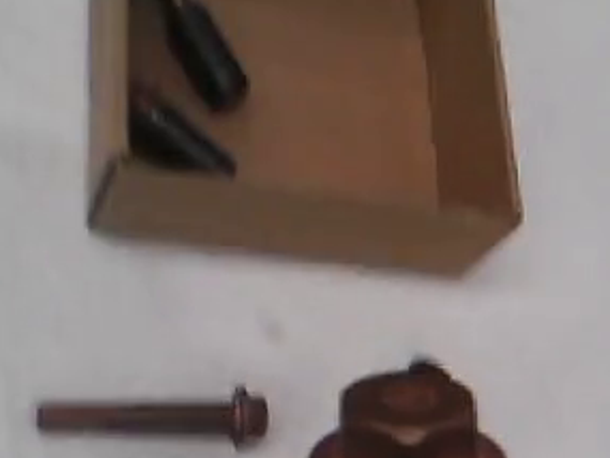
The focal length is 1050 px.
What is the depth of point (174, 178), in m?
0.310
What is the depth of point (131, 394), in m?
0.324
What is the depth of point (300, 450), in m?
0.342
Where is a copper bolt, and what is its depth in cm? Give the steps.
Position in the image: (242, 418)
Opposite edges: (37, 417), (268, 417)
Size in the image = 268 - 37 = 231 px
Actual size ~ 6.8 cm
Distance = focal length * actual size / size in the image = 1050 * 6.8 / 231 = 30.9 cm
